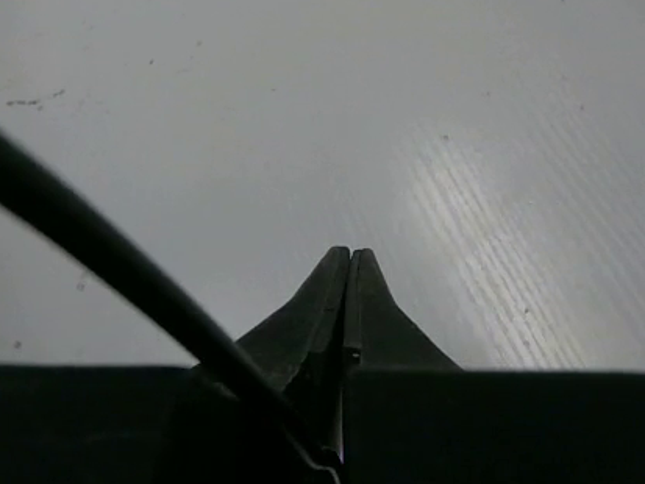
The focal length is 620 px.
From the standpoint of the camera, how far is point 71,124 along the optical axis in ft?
1.100

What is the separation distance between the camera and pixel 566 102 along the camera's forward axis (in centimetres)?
23.6

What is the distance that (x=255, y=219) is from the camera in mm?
273

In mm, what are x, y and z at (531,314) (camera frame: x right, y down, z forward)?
(75, 26, 216)

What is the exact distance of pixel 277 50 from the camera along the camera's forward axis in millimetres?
300

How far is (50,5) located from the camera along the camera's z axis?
378 mm

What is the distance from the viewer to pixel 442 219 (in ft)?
0.787

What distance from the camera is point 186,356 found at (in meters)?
0.265

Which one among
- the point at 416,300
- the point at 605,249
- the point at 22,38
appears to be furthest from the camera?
the point at 22,38

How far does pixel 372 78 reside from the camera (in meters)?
0.273

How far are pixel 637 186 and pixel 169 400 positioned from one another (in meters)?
0.221

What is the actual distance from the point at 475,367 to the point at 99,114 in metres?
0.234

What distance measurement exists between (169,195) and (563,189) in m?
0.177

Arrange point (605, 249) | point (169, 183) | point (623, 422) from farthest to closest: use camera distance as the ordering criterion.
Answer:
point (169, 183) → point (605, 249) → point (623, 422)

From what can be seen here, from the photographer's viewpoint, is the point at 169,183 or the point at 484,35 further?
the point at 169,183

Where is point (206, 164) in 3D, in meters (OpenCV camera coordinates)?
(-0.054, -0.037, 0.292)

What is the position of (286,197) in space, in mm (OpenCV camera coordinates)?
(-15, -20, 270)

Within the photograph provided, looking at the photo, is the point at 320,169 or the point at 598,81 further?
the point at 320,169

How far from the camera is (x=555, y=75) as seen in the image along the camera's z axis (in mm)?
241

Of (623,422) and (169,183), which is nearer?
(623,422)

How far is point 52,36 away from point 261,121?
16.7 cm

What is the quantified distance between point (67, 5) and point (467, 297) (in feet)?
0.991

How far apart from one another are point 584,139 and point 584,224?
1.37 inches
